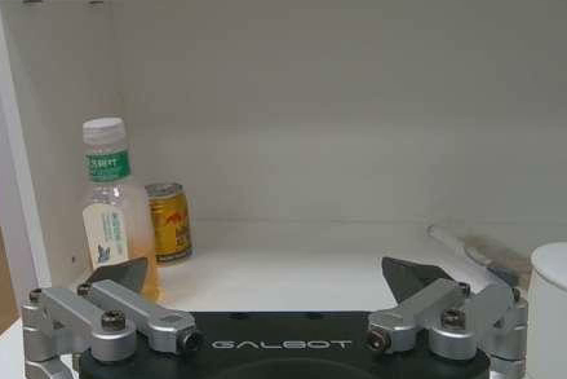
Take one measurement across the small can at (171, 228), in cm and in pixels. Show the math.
True size: about 9.6 cm
Endpoints: (165, 183), (176, 260)
Apparent size = sqrt((176 - 165)^2 + (260 - 183)^2) = 78 px
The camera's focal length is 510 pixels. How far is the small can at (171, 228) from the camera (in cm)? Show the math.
Depth = focal length * true size / apparent size = 510 * 9.6 / 78 = 62.8 cm
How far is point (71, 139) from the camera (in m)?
0.61
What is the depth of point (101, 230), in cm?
49.6
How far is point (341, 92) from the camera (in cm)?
67.3
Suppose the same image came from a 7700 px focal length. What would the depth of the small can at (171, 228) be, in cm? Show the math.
Depth = focal length * true size / apparent size = 7700 * 9.6 / 78 = 947.7 cm
